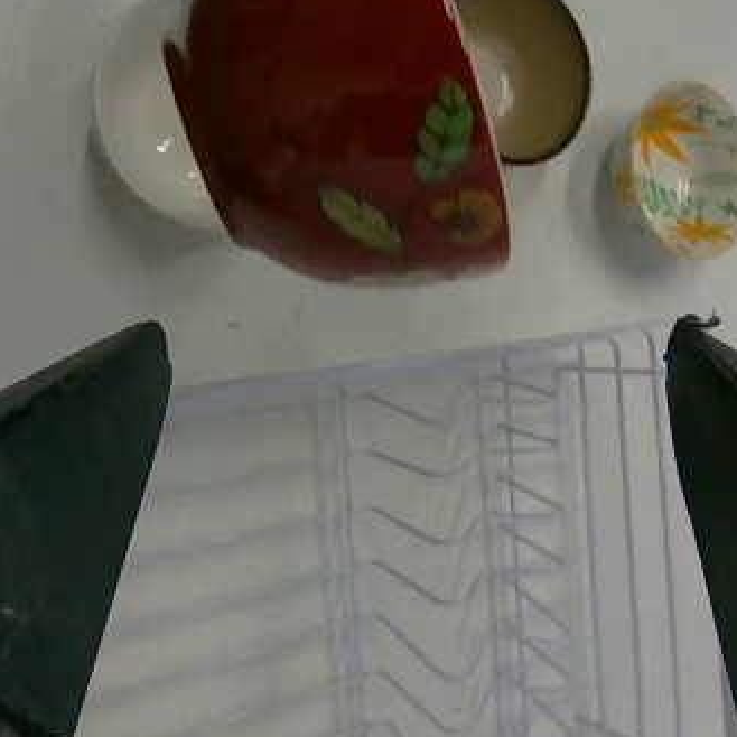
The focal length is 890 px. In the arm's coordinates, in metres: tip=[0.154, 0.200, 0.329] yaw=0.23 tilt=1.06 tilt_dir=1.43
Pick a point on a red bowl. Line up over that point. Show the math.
Red bowl: pixel (323, 75)
Where the gripper would land: (72, 320)
Gap right in the image ≈ 0.001 m
Gap up in the image ≈ 0.055 m
Image right, in the arm's axes = (cos(yaw), sin(yaw)) = (cos(0.23), sin(0.23)) = (0.974, 0.228)
Image up, in the arm's axes = (-sin(yaw), cos(yaw)) = (-0.228, 0.974)
Move = gap right × image right + gap up × image up = 0.001 × (0.974, 0.228) + 0.055 × (-0.228, 0.974) = (-0.012, 0.054) m
Target = tip + move = (0.154, 0.200) + (-0.012, 0.054) = (0.142, 0.254) m
Length of the move = √((-0.012)² + 0.054²) = 0.055 m
Lined up to begin with (within 0.02 m)? 0.055 ≥ 0.02, so no
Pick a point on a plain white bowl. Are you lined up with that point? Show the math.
Plain white bowl: pixel (140, 131)
Where the gripper would land: (72, 320)
Gap right in the image ≈ 0.028 m
Gap up in the image ≈ 0.095 m
Image right, in the arm's axes = (cos(yaw), sin(yaw)) = (cos(0.23), sin(0.23)) = (0.974, 0.228)
Image up, in the arm's axes = (-sin(yaw), cos(yaw)) = (-0.228, 0.974)
Move = gap right × image right + gap up × image up = 0.028 × (0.974, 0.228) + 0.095 × (-0.228, 0.974) = (0.006, 0.099) m
Target = tip + move = (0.154, 0.200) + (0.006, 0.099) = (0.160, 0.299) m
Length of the move = √(0.006² + 0.099²) = 0.099 m
Lined up (within 0.02 m)? 0.099 ≥ 0.02, so no
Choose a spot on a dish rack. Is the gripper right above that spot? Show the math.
Dish rack: pixel (422, 567)
Where the gripper would land: (72, 320)
Gap right in the image ≈ 0.199 m
Gap up in the image ≈ -0.146 m
Image right, in the arm's axes = (cos(yaw), sin(yaw)) = (cos(0.23), sin(0.23)) = (0.974, 0.228)
Image up, in the arm's axes = (-sin(yaw), cos(yaw)) = (-0.228, 0.974)
Move = gap right × image right + gap up × image up = 0.199 × (0.974, 0.228) + (-0.146) × (-0.228, 0.974) = (0.227, -0.097) m
Target = tip + move = (0.154, 0.200) + (0.227, -0.097) = (0.381, 0.103) m
Length of the move = √(0.227² + (-0.097)²) = 0.247 m
Lined up (within 0.02 m)? 0.247 ≥ 0.02, so no
